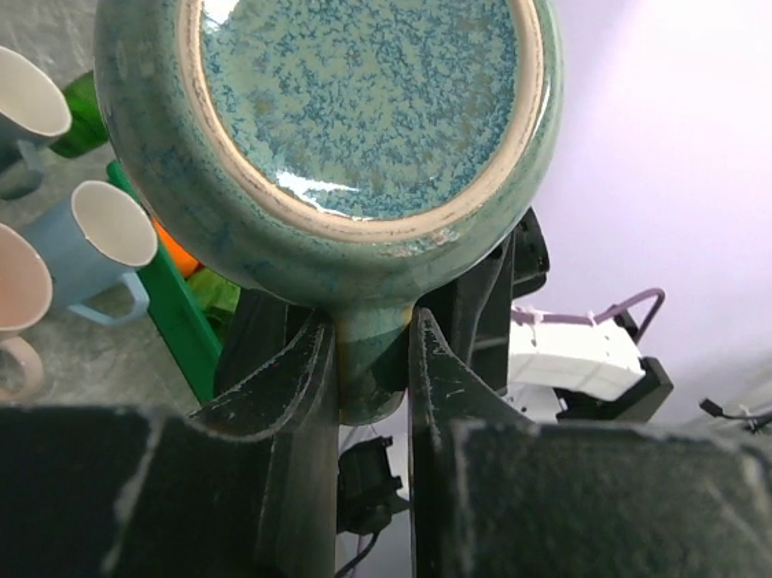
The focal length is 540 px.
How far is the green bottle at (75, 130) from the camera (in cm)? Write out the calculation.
Real size: about 7.3 cm
Edge pixels: (65, 87), (81, 154)
Size in pixels = sqrt((81 - 65)^2 + (154 - 87)^2) = 69 px
Depth = focal length * real size / size in pixels = 540 * 7.3 / 69 = 57.1 cm
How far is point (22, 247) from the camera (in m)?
0.388
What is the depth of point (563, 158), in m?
0.825
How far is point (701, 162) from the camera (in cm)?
80.2
